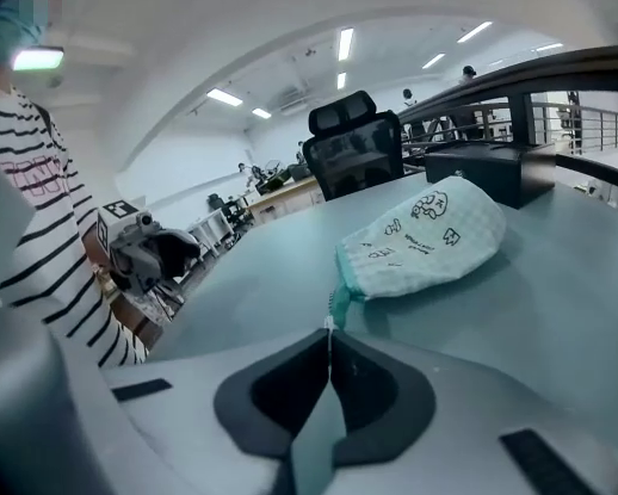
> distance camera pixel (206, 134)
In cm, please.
435.7 centimeters
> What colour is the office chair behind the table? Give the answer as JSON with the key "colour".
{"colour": "black"}
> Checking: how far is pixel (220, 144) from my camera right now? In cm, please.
481.6 centimeters
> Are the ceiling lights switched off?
No, they're on.
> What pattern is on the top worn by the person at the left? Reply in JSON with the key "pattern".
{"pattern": "stripes"}
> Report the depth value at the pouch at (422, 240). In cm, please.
16.6 centimeters
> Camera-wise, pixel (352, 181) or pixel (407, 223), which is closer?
pixel (407, 223)
